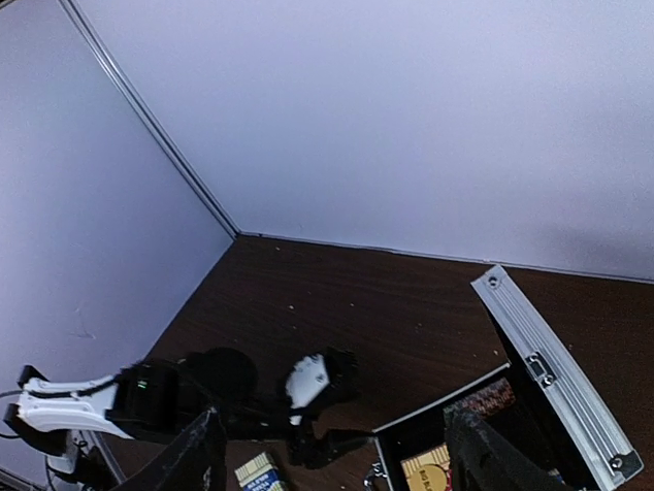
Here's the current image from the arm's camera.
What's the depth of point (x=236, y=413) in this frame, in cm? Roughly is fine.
29 centimeters, roughly.
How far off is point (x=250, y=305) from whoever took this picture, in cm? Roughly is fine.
78 centimeters.
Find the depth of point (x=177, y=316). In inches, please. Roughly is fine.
35 inches, roughly.
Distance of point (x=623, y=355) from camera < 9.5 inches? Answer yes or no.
no
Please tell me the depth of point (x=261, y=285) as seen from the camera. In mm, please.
That's 810 millimeters.
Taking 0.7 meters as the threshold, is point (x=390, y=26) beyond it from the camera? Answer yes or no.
no
